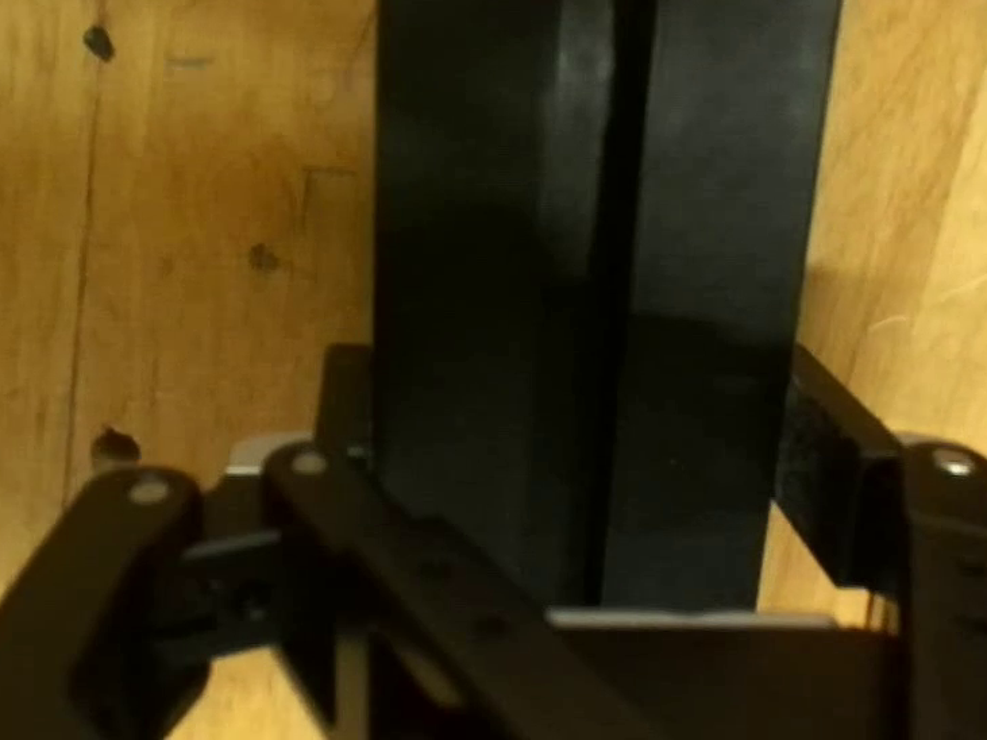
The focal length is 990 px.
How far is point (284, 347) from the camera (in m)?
0.185
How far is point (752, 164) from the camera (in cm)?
13.1
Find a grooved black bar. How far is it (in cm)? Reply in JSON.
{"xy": [748, 2], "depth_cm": 12.5}
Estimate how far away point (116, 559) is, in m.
0.101
